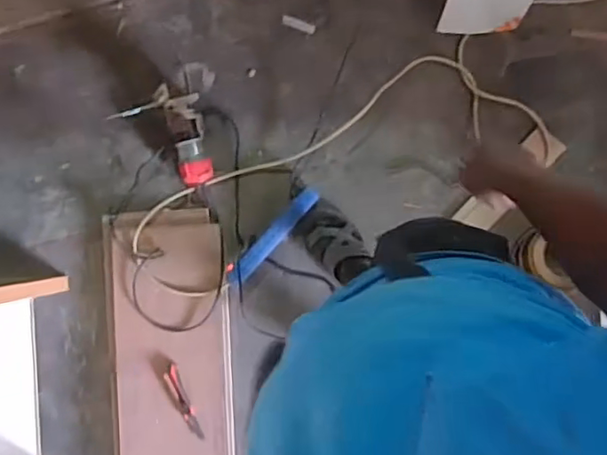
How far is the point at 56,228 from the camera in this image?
1511mm

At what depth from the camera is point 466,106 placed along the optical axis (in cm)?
141.6

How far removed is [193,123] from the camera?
4.565 feet

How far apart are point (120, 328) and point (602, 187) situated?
1244mm

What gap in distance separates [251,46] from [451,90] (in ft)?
1.660

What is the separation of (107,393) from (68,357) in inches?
6.04

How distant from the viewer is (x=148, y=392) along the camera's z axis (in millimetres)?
1436

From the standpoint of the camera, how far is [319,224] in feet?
4.699

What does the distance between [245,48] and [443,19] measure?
48.1 cm

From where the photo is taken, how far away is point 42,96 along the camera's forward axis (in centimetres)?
148.8

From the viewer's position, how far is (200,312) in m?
1.412

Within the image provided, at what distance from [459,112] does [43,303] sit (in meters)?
1.158

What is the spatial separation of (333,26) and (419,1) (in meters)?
0.212

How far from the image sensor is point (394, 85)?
1.353 m

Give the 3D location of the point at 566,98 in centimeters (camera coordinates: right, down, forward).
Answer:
(64.5, -31.8, 147.3)

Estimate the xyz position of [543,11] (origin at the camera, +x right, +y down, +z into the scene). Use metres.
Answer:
(0.575, -0.518, 1.441)

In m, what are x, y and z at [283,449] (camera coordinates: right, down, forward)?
(-0.013, 0.144, 0.377)

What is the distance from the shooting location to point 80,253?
4.999 ft
